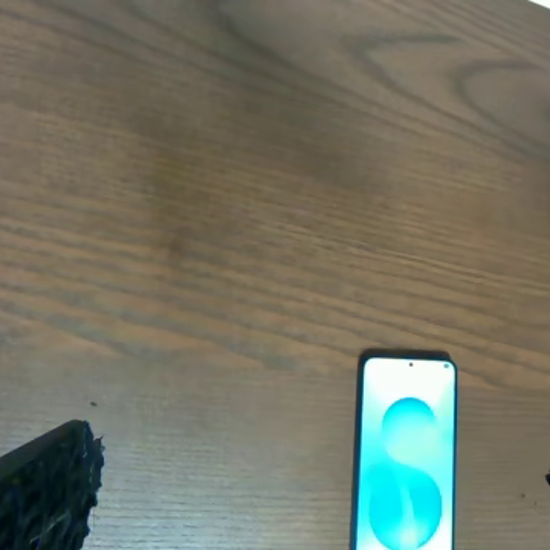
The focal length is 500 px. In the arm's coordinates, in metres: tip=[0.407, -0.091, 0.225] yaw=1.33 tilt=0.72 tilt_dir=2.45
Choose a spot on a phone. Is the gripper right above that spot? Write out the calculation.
Phone: pixel (404, 506)
Going straight down, the gripper lands at: (193, 390)
Offset right in the picture ≈ 0.144 m
Offset up in the picture ≈ -0.077 m
Picture right, in the arm's axes = (cos(yaw), sin(yaw)) = (cos(1.33), sin(1.33)) = (0.238, 0.971)
Picture up, in the arm's axes = (-sin(yaw), cos(yaw)) = (-0.971, 0.238)
Move = offset right * picture right + offset up * picture up = 0.144 * (0.238, 0.971) + (-0.077) * (-0.971, 0.238) = (0.109, 0.121) m
Target = tip + move = (0.407, -0.091) + (0.109, 0.121) = (0.516, 0.030) m
Length of the move = sqrt(0.109^2 + 0.121^2) = 0.163 m
Lined up (within 0.02 m)? 0.163 >= 0.02, so no
